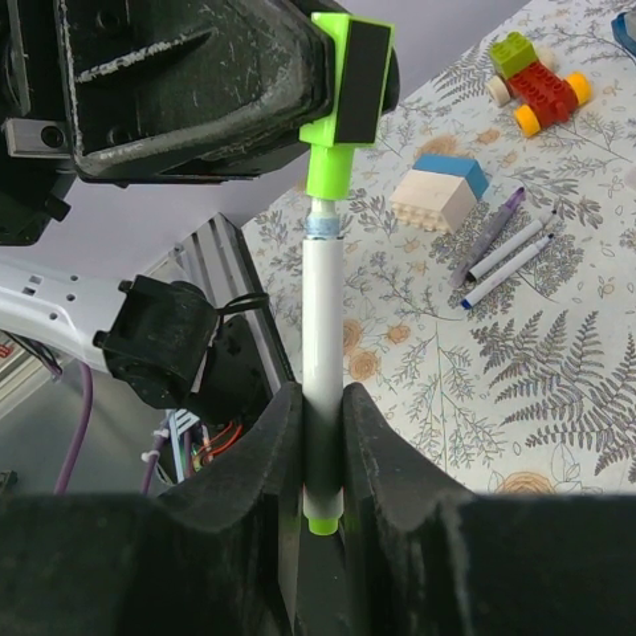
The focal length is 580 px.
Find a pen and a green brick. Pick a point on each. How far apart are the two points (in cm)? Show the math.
Pen: at (509, 206), depth ≈ 47.4 cm
Green brick: at (513, 52), depth ≈ 51.7 cm
Gap across the image ≈ 15.0 cm
Depth gap = 51.7 − 47.4 = 4.3 cm
Total distance = √(gap across the image² + depth gap²) = √(15.0² + 4.3²) = 15.6 cm
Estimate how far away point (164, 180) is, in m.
0.180
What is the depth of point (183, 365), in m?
0.425
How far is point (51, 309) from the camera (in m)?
0.416
